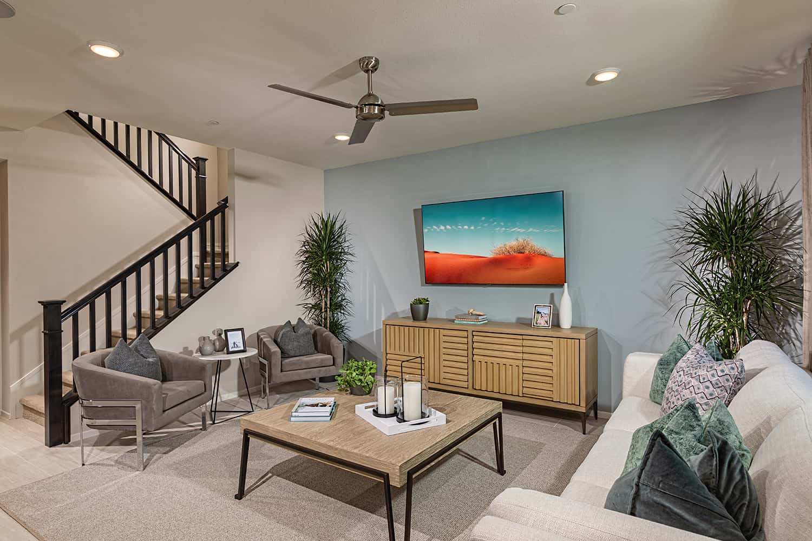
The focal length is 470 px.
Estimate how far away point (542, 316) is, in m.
4.266
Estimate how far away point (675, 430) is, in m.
1.629
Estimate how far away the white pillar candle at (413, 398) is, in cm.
260.4
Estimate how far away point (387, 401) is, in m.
2.676
